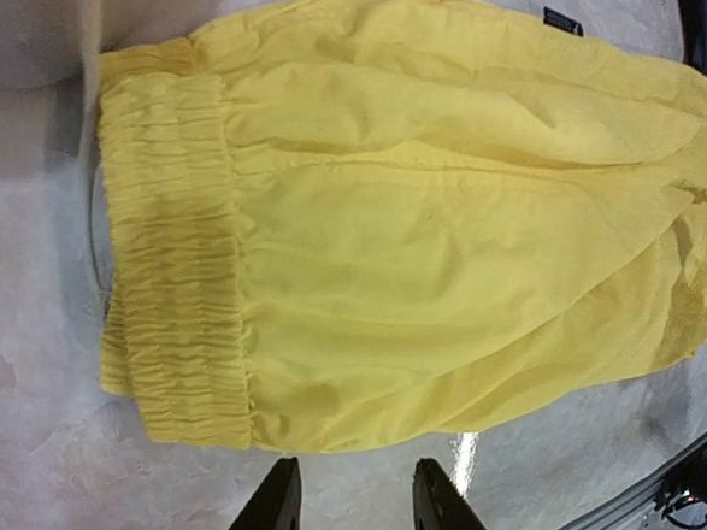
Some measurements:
Prompt: Give me the range from the camera to point (246,95). Give it in mm.
Response: 132

Prompt: How far does the camera sit from point (469,230), in mm?
Response: 182

Prompt: Which one is closer to the lens, point (153,125) or point (460,246), in this image?
Response: point (153,125)

Prompt: I need to know: is point (492,272) over 260 millimetres from the camera? Write 1 for yes and 0 for no.
Response: 0

Prompt: From the viewpoint of this shot, is point (654,275) under 500 millimetres away? Write 1 for yes and 0 for no.
Response: 1

